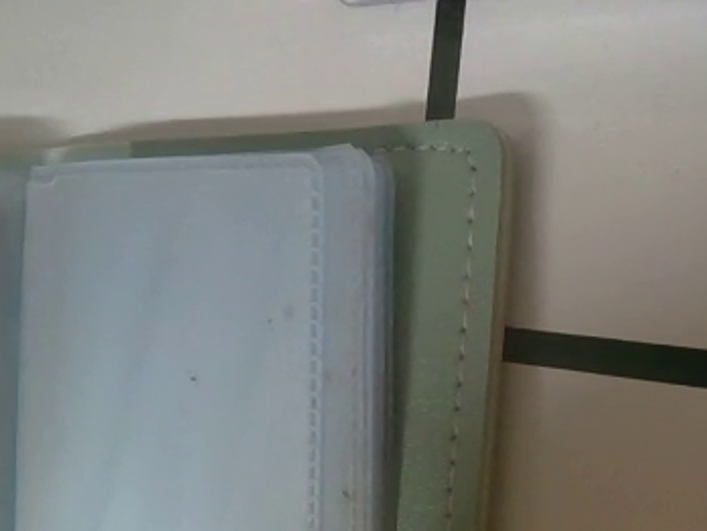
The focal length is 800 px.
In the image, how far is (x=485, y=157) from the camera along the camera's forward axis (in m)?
0.090

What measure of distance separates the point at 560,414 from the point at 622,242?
0.020 meters

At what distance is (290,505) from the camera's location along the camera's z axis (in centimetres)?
9.5

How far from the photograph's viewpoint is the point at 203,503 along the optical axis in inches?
4.04

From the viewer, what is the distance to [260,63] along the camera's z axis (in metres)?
0.113

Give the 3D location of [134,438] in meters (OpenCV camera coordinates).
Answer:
(-0.030, 0.024, 0.110)

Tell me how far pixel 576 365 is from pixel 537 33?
0.037 metres

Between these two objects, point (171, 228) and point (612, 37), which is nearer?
point (612, 37)

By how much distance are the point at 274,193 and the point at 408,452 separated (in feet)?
0.114

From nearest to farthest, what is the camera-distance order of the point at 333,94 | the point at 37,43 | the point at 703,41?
the point at 703,41, the point at 333,94, the point at 37,43

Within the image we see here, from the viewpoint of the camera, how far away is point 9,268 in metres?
0.125

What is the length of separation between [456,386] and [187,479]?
4.0 cm

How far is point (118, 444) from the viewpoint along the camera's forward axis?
11.2 centimetres

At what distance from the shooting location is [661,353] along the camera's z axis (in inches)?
3.18

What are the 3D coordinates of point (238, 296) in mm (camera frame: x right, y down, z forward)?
(-14, 4, 101)

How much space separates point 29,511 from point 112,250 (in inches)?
1.67

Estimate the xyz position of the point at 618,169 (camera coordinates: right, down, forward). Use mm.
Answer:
(28, -10, 85)

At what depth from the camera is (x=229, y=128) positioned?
11.5cm

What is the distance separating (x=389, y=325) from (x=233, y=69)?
0.150 feet

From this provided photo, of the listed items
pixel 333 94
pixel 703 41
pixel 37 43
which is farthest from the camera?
pixel 37 43

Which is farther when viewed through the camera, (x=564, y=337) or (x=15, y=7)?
(x=15, y=7)

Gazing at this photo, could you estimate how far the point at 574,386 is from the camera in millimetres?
86

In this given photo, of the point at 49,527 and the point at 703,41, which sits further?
the point at 49,527
